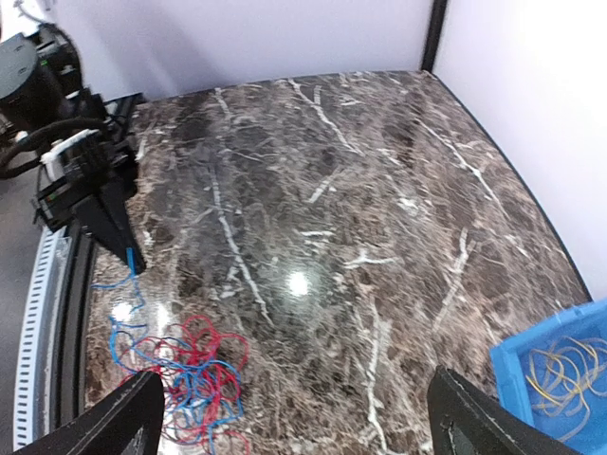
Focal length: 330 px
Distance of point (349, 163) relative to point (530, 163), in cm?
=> Somewhere around 34.2 centimeters.
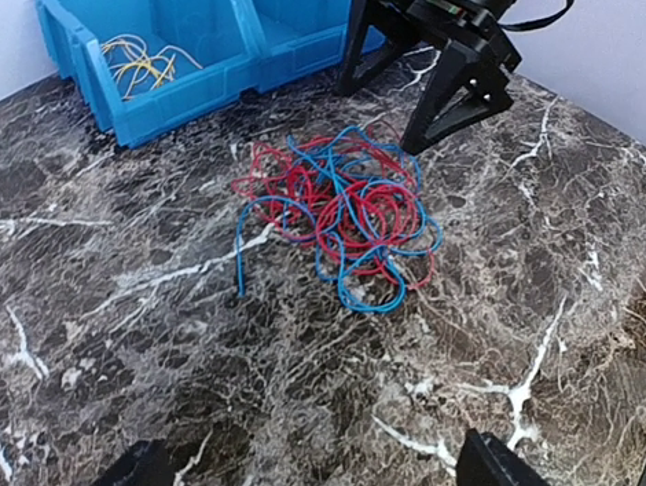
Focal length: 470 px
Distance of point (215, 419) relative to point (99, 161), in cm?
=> Somewhere around 26.0 centimeters.
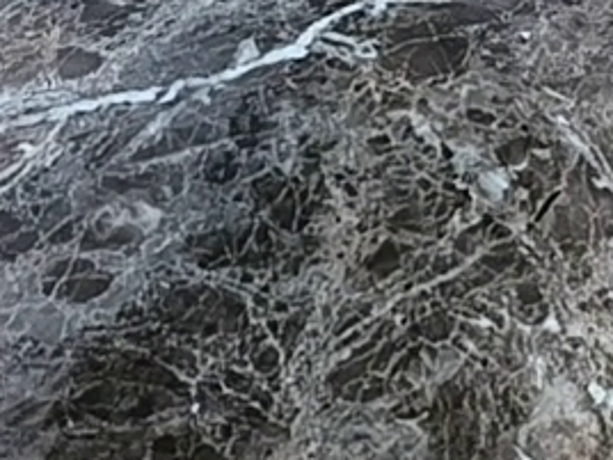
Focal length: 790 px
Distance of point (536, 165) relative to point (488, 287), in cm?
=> Somewhere around 5.2 centimeters.
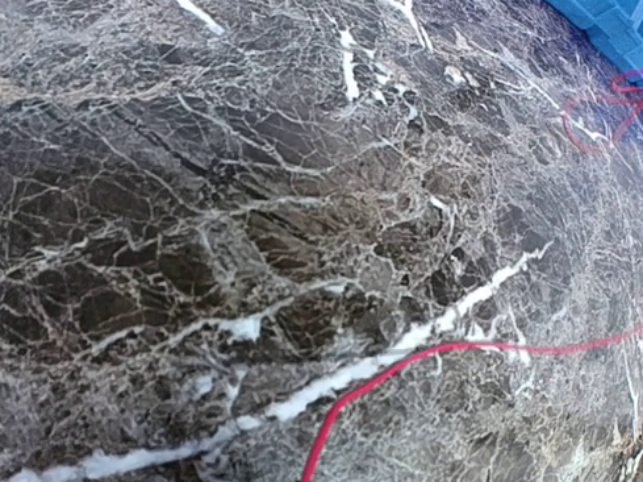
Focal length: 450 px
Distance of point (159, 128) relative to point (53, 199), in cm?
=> Somewhere around 3.8 centimeters.
